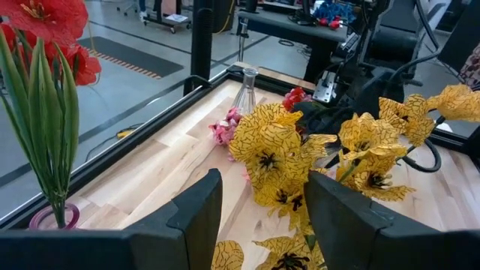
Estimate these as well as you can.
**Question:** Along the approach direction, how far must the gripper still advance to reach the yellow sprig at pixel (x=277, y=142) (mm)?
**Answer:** 6 millimetres

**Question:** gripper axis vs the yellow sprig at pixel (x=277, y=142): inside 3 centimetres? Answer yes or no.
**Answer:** Yes

